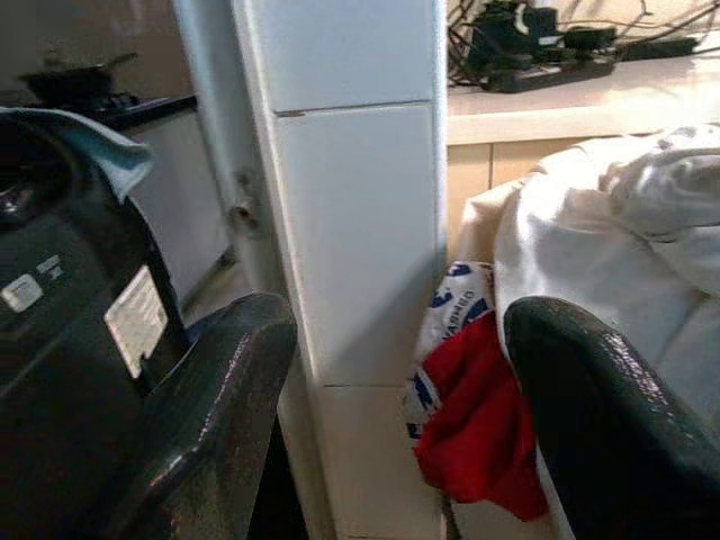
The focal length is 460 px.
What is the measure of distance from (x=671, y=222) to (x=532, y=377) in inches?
7.81

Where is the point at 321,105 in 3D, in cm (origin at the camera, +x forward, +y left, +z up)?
(34.1, 3.3, 12.6)

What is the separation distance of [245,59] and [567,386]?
317 millimetres

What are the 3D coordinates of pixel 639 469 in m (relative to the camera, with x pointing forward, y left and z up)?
(0.060, -0.036, -0.026)

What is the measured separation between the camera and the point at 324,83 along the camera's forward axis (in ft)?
1.09

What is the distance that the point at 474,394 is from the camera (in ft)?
0.85

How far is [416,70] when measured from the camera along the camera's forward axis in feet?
1.06

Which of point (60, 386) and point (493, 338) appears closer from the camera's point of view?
point (60, 386)

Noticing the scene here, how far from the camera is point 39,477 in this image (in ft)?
0.70

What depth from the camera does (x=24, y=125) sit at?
0.916 feet

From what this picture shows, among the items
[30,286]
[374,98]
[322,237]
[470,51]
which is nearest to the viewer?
[30,286]

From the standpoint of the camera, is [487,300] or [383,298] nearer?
[487,300]

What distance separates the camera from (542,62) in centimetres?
75.0

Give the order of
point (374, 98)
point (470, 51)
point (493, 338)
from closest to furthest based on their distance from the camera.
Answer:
point (493, 338) → point (374, 98) → point (470, 51)

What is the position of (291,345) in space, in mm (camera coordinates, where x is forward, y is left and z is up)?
(103, 17, -16)

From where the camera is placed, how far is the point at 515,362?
0.10m

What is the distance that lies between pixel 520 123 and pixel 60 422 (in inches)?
21.09

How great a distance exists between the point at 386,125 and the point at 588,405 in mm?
305

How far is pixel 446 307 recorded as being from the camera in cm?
33.5

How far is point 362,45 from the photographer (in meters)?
0.32

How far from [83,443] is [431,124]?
11.86 inches

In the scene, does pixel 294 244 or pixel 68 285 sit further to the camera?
pixel 294 244

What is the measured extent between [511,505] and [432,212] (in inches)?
8.73
